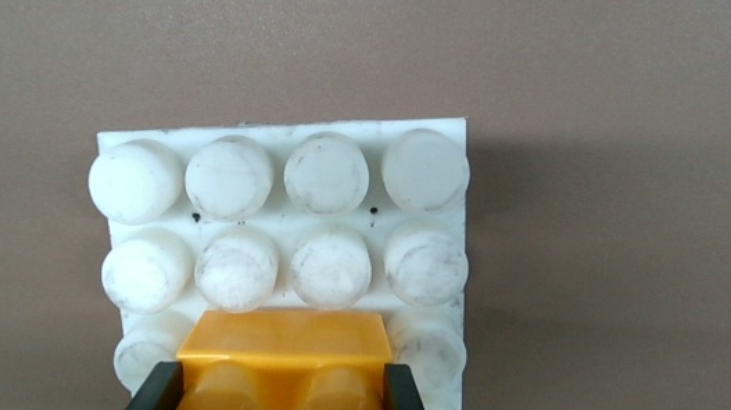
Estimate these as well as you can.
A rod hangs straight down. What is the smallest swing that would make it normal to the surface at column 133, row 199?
6 degrees
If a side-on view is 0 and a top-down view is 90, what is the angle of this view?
75 degrees
